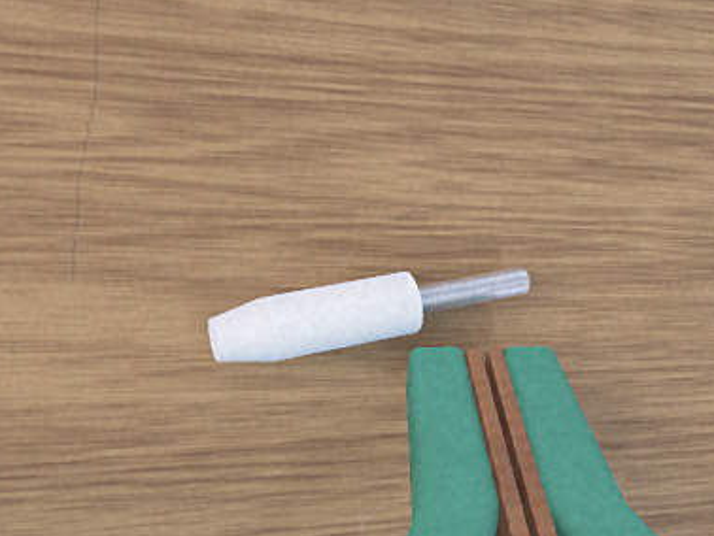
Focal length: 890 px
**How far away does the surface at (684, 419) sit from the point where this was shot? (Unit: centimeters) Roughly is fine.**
15 centimeters

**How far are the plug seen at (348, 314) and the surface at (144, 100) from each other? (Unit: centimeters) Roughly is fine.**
4 centimeters

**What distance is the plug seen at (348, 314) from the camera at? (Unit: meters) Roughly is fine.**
0.12 meters

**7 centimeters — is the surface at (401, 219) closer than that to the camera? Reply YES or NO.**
NO

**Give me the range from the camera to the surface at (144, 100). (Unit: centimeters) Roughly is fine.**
11 centimeters

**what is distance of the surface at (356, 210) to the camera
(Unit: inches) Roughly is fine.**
5 inches

